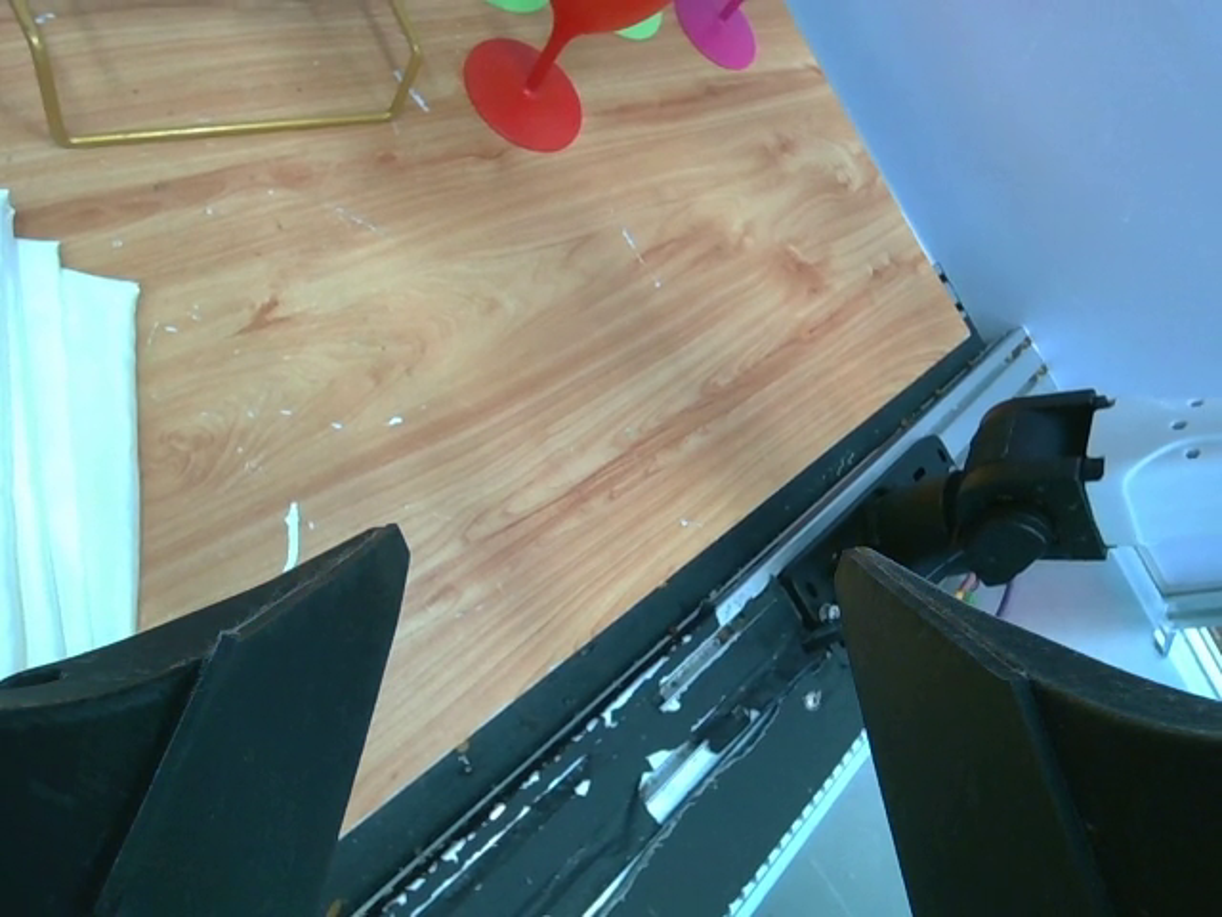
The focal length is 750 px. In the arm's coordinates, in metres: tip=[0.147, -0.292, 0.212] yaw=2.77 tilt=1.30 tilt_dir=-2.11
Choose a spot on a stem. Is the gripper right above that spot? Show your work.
Stem: pixel (558, 39)
Where the gripper would land: (370, 659)
Error right in the image ≈ 0.035 m
Error up in the image ≈ 0.315 m
Image right, in the arm's axes = (cos(yaw), sin(yaw)) = (cos(2.77), sin(2.77)) = (-0.932, 0.363)
Image up, in the arm's axes = (-sin(yaw), cos(yaw)) = (-0.363, -0.932)
Move = error right * image right + error up * image up = 0.035 * (-0.932, 0.363) + 0.315 * (-0.363, -0.932) = (-0.147, -0.281) m
Target = tip + move = (0.147, -0.292) + (-0.147, -0.281) = (0.000, -0.573) m
Length of the move = sqrt((-0.147)^2 + (-0.281)^2) = 0.317 m
Lined up (within 0.02 m)? 0.317 >= 0.02, so no
